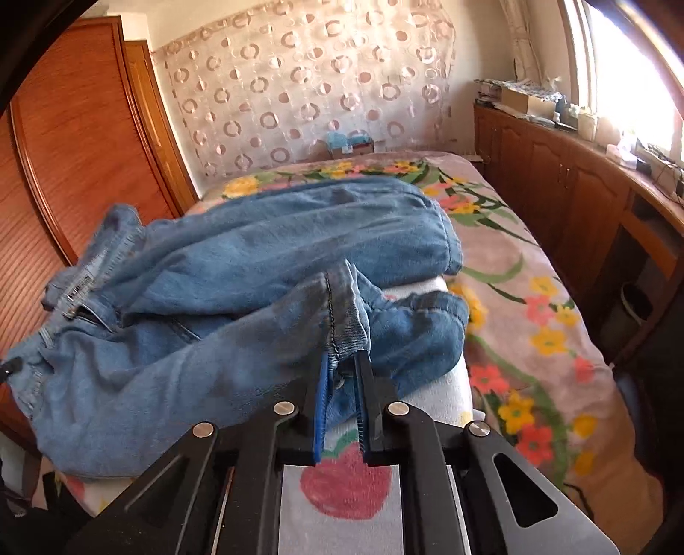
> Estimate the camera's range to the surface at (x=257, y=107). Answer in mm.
It's about 1489 mm away.
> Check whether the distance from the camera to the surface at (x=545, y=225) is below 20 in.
No.
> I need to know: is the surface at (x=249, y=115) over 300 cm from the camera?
No.
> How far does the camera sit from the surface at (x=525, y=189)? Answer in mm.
About 1059 mm from the camera.
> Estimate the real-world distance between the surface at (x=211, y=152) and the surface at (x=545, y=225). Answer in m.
It comes to 2.342 m.
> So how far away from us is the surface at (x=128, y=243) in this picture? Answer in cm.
Approximately 38.3 cm.
